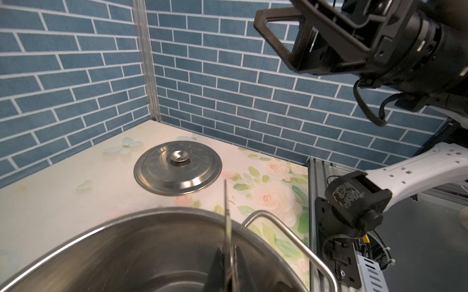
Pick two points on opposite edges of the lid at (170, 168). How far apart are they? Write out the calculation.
True size ≈ 25.1 cm
Edge pixels: (134, 176), (220, 159)
Size in the image = √((220 − 134)² + (176 − 159)²) = 88 px
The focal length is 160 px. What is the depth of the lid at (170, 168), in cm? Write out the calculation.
Depth = focal length × true size / size in the image = 160 × 25.1 / 88 = 45.6 cm
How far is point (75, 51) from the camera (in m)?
0.46
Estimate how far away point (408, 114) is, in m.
0.46
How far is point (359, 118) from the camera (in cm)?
50.9
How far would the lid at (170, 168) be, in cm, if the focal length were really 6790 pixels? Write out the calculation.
Depth = focal length × true size / size in the image = 6790 × 25.1 / 88 = 1936.7 cm
